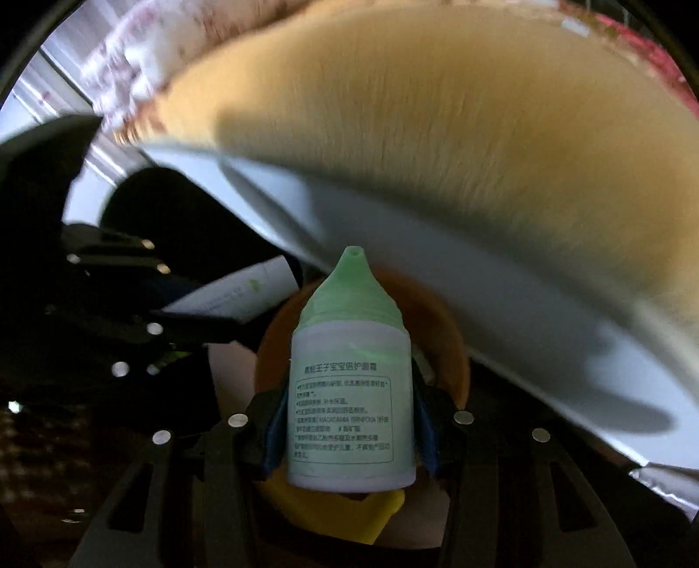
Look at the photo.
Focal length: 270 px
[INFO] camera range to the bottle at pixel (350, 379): 0.08 metres.
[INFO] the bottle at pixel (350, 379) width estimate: 0.04 metres.
